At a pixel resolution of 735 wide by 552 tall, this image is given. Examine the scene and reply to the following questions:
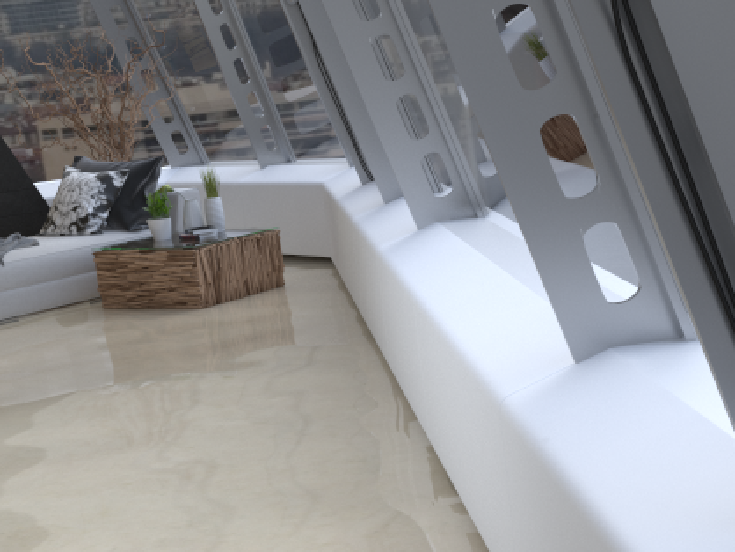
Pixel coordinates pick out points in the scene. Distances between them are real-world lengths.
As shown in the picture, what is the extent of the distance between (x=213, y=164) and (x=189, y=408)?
6927 millimetres

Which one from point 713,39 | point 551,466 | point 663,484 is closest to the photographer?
point 713,39

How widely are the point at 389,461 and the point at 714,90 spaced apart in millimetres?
3867

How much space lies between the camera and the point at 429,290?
5870mm

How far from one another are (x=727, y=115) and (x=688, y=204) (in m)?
0.16

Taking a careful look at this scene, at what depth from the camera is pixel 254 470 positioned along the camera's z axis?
6.15 meters

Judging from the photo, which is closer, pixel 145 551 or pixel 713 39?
pixel 713 39

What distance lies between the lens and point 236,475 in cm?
610

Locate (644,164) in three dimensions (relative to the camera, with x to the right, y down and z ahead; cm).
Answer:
(43, -17, 240)

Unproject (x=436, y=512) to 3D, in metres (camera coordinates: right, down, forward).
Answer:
(0.24, 0.80, 5.27)

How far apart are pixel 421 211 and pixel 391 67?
60.7 inches

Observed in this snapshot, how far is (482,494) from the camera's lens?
4598 millimetres

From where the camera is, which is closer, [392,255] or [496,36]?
[496,36]

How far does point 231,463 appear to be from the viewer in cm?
631

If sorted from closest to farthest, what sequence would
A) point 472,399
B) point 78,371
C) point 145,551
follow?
1. point 472,399
2. point 145,551
3. point 78,371

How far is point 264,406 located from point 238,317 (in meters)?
2.79

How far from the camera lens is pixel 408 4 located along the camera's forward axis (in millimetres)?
6815

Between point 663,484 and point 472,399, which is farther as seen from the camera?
point 472,399

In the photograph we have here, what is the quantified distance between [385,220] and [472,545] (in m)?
3.62

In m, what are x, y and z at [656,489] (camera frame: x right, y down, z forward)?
(0.55, 0.41, 2.93)

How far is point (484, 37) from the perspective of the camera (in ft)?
12.7

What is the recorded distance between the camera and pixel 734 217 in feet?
7.66

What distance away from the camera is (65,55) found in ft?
45.7
